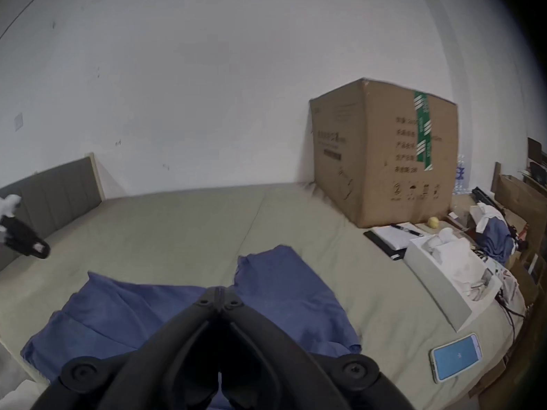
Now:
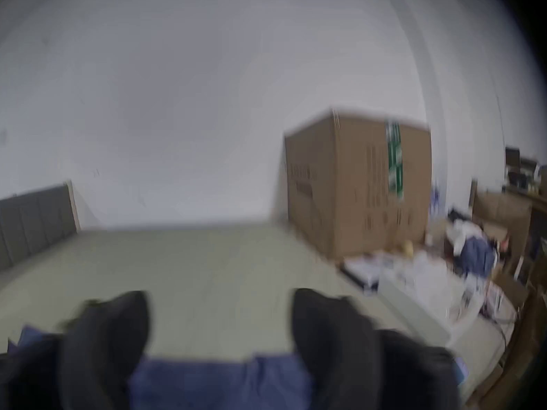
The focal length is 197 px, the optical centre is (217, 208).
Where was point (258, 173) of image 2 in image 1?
[285, 138]
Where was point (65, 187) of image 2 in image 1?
[88, 160]
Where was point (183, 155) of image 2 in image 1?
[207, 120]
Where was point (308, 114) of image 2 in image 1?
[334, 79]
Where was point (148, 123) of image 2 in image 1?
[169, 90]
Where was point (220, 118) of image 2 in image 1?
[244, 82]
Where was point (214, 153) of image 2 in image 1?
[239, 117]
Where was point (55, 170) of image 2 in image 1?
[77, 144]
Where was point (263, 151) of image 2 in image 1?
[289, 115]
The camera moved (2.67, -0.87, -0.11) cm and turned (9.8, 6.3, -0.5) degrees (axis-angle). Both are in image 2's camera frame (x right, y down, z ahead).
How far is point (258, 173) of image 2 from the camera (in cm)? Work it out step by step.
Same point in image 1: (285, 138)
Lens distortion: too large to triangulate
Depth ≈ 115.9 cm
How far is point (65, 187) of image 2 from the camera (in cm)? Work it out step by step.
Same point in image 1: (88, 160)
Lens distortion: too large to triangulate
Depth ≈ 115.7 cm
